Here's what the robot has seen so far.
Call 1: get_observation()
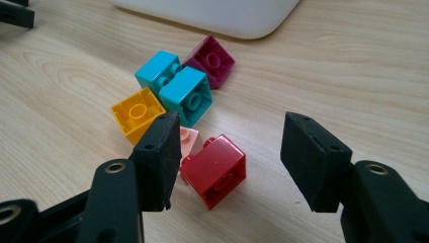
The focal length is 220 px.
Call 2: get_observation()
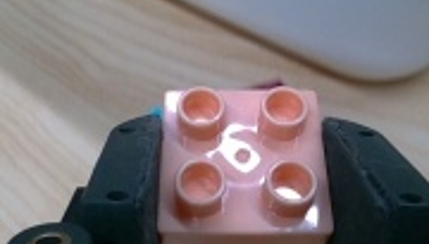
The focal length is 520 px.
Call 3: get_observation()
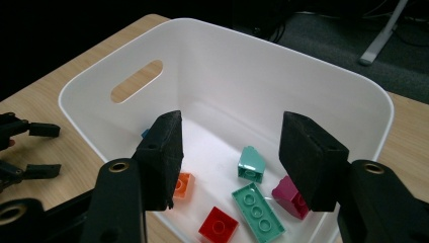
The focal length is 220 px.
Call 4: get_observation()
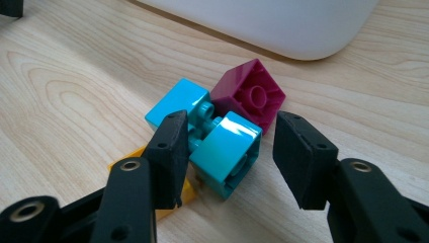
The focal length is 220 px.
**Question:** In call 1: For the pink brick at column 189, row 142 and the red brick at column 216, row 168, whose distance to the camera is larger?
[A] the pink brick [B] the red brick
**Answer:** [A] the pink brick

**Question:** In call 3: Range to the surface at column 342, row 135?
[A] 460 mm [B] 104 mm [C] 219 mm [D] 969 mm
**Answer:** [C] 219 mm

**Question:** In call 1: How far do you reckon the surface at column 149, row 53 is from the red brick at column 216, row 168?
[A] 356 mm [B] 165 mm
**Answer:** [B] 165 mm

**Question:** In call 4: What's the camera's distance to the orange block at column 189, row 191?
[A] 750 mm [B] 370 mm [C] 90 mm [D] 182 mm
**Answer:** [C] 90 mm

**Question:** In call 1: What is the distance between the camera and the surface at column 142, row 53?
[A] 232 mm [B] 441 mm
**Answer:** [A] 232 mm

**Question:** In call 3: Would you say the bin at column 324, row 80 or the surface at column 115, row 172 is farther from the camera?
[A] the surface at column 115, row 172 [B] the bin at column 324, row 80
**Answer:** [B] the bin at column 324, row 80

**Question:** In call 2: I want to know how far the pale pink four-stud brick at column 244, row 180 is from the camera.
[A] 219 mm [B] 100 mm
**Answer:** [B] 100 mm

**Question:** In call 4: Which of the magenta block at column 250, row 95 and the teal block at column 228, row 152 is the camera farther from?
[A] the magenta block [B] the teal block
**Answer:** [A] the magenta block

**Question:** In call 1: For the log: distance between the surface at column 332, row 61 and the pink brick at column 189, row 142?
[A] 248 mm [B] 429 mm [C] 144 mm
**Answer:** [C] 144 mm

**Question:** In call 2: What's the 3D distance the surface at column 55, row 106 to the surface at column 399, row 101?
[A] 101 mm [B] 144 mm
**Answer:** [B] 144 mm

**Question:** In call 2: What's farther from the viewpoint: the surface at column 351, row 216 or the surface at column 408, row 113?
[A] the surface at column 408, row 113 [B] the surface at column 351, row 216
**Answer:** [A] the surface at column 408, row 113

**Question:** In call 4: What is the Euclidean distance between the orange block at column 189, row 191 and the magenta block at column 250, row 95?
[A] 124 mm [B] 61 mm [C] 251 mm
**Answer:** [B] 61 mm

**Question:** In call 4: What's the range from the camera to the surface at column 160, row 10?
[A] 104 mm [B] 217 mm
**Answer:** [B] 217 mm

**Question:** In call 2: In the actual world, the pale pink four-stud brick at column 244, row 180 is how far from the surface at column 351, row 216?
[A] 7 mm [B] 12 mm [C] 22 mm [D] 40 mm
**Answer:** [C] 22 mm

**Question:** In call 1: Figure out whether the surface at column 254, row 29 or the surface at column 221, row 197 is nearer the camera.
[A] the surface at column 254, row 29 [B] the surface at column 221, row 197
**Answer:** [B] the surface at column 221, row 197

